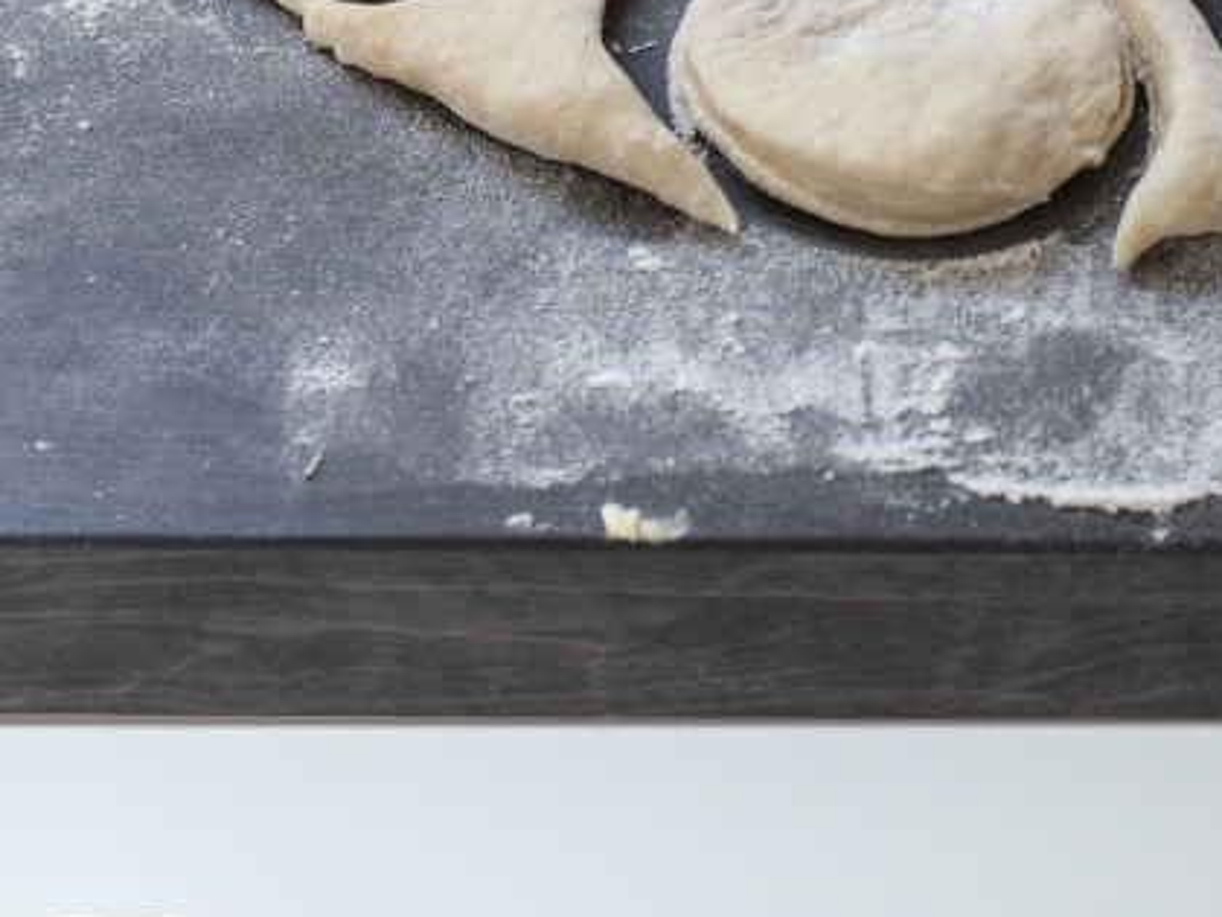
Input: Need depth of the cut dough round at pixel <906, 59> from the camera.
Output: 23.4 inches
